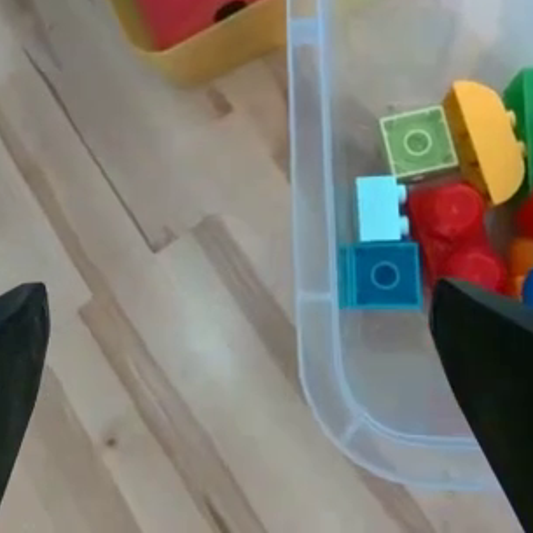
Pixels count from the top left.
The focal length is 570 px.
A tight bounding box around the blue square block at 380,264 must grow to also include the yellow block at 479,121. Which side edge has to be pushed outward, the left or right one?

right

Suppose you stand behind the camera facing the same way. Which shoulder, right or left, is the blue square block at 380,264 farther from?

left

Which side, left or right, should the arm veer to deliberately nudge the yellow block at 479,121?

right

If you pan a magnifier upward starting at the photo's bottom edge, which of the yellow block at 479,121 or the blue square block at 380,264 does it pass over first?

the blue square block

